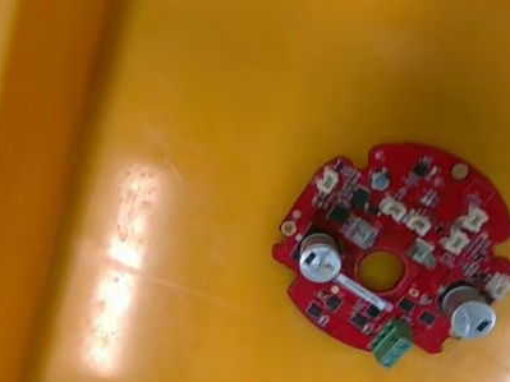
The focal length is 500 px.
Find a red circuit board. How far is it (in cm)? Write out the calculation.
Position in the image: (433, 192)
Opposite edges: (338, 339), (458, 158)
Size in the image = √((458 − 338)² + (339 − 158)²) = 217 px
Physical size ≈ 9.0 cm
Depth = focal length × physical size / size in the image = 500 × 9.0 / 217 = 20.7 cm
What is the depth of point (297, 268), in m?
0.214
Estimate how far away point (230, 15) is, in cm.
20.3
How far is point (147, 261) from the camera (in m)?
0.226
